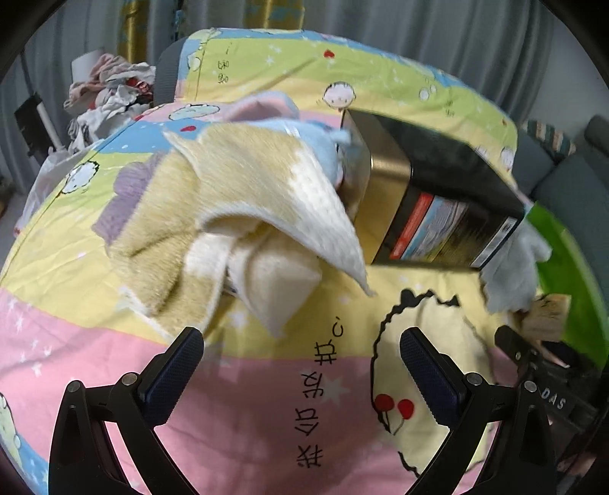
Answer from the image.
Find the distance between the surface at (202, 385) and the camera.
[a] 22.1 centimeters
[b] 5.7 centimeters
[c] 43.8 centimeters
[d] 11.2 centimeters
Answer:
[d] 11.2 centimeters
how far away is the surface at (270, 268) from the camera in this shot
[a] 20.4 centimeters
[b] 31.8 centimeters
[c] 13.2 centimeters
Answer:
[c] 13.2 centimeters
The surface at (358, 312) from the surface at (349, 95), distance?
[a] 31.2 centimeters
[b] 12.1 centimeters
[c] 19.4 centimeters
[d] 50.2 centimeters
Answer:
[d] 50.2 centimeters
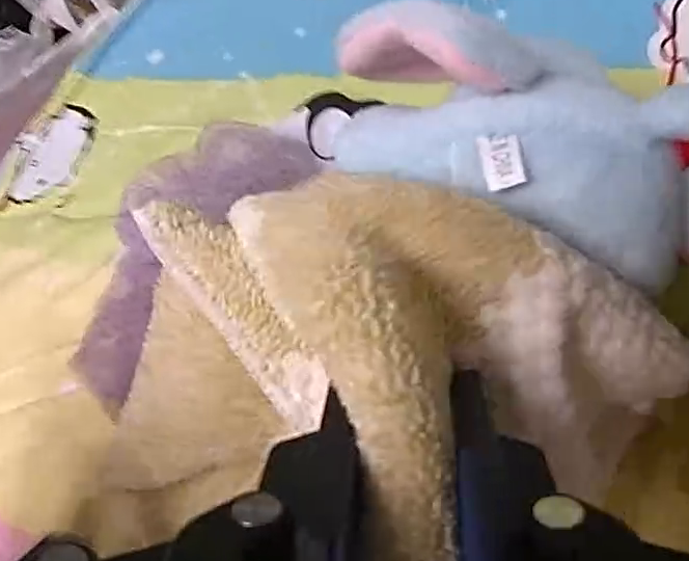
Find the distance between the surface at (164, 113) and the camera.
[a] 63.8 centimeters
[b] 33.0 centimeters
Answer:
[b] 33.0 centimeters
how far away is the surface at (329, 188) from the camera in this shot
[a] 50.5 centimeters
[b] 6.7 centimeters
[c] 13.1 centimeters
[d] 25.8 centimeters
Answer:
[c] 13.1 centimeters
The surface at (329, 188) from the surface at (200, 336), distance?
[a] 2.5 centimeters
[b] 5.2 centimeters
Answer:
[b] 5.2 centimeters
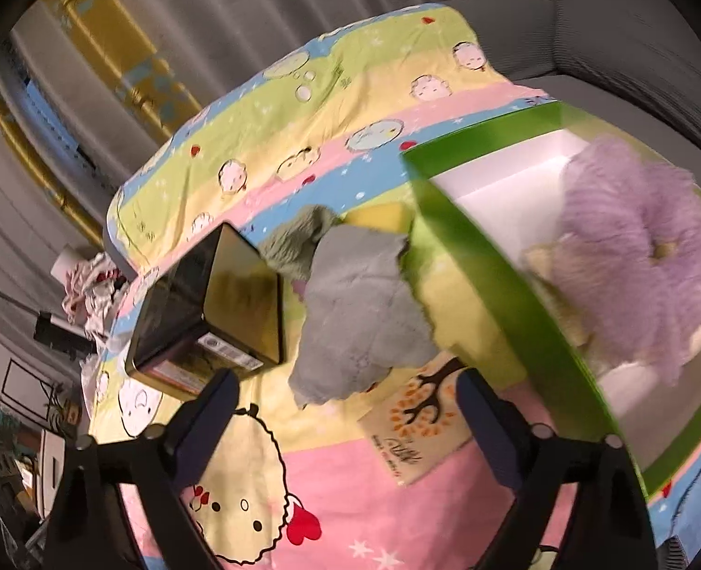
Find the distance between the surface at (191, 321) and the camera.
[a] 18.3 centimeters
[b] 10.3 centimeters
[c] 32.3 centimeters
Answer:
[a] 18.3 centimeters
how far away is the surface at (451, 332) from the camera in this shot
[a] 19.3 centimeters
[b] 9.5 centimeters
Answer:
[a] 19.3 centimeters
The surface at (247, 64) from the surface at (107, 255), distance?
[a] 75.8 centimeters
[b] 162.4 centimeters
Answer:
[a] 75.8 centimeters
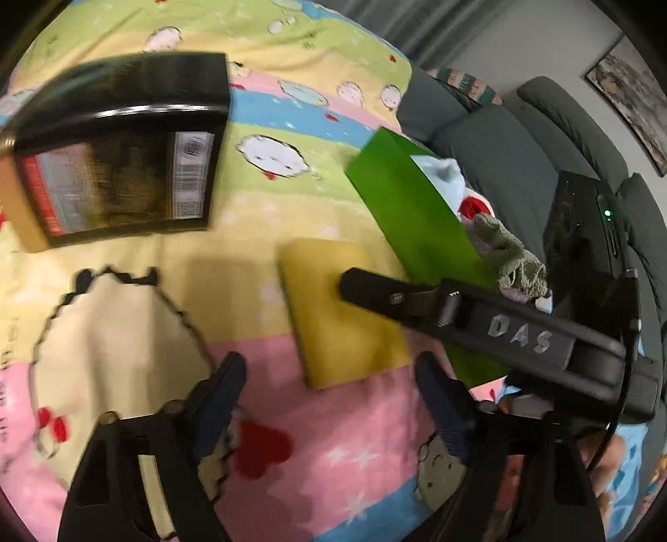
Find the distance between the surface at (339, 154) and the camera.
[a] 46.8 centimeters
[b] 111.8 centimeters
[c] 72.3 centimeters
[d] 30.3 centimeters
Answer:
[d] 30.3 centimeters
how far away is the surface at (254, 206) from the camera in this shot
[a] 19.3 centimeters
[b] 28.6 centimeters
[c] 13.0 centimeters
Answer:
[a] 19.3 centimeters
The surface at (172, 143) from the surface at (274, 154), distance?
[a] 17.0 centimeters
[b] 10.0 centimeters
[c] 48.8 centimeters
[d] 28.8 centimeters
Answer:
[a] 17.0 centimeters
